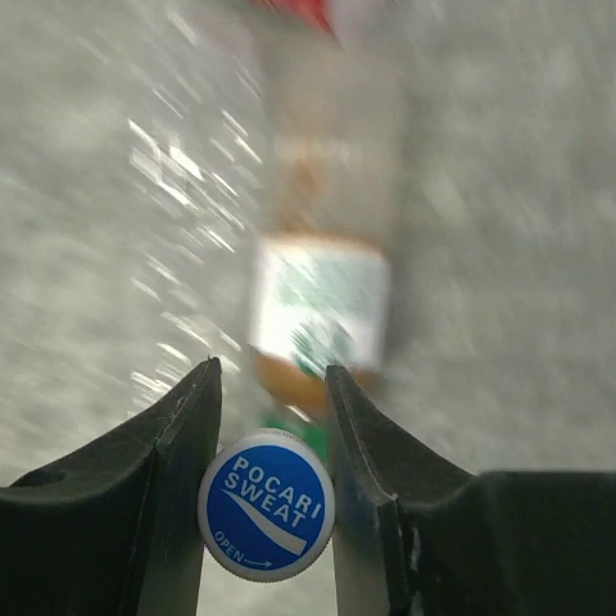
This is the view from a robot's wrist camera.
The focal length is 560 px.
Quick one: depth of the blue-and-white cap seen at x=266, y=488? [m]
0.108

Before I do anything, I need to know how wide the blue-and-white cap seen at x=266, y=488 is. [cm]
2.7

